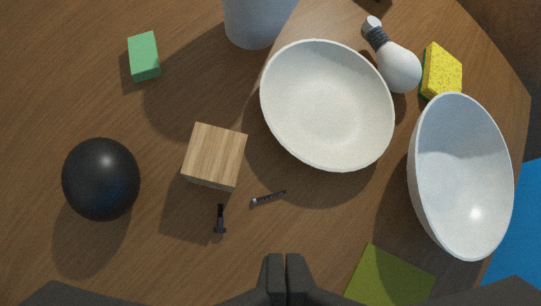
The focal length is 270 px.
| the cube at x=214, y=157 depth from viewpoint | 194 millimeters |
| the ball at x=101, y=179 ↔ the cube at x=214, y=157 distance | 84 millimeters |
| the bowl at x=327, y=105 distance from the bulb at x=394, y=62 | 88 millimeters |
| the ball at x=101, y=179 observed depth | 154 millimeters |
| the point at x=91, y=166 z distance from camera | 152 millimeters |
